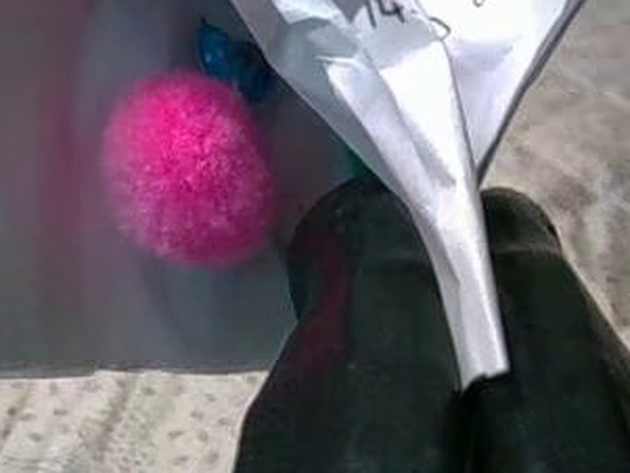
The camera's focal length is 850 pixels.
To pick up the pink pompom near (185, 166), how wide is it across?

about 0.8 inches

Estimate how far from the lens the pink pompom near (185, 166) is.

about 4.0 inches

